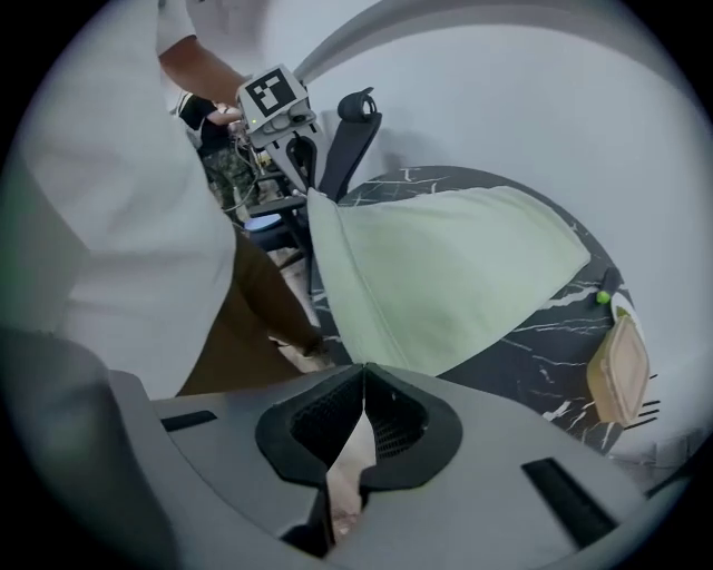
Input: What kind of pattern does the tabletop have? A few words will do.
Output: Black marble with white veins
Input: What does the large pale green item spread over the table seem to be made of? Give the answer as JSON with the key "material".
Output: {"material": "fabric"}
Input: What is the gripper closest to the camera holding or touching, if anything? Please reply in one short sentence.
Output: Its jaws are pinching the edge of a pale green cloth.
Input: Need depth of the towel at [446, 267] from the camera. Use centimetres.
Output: 22.2 centimeters.
